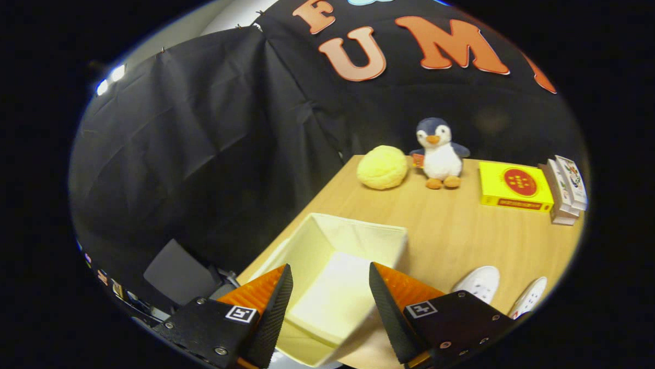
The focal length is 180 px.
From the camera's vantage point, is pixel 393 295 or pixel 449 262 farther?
pixel 449 262

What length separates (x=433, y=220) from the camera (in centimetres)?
39.5

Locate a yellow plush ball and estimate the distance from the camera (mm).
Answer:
[381, 167], 525 mm

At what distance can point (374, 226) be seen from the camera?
0.853 ft

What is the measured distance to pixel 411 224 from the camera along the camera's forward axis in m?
0.415

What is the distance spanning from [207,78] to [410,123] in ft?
3.503

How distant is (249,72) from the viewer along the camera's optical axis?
0.770 metres

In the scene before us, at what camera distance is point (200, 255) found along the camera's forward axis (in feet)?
2.466

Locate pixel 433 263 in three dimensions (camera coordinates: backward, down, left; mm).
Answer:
(-297, 188, -227)

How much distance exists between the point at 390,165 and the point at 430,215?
0.207m

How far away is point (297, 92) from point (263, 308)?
110.7 cm

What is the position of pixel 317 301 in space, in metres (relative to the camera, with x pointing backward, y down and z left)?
(-0.309, 0.288, 0.021)

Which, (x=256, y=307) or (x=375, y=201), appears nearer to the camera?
(x=256, y=307)

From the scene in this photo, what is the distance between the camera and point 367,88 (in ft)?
2.395

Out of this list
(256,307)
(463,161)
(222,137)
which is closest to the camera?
(256,307)

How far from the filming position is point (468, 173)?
0.457m

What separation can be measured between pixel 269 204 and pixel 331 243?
74.4 centimetres

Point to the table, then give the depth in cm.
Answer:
[452, 236], 33.0 cm

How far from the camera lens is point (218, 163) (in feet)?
2.614
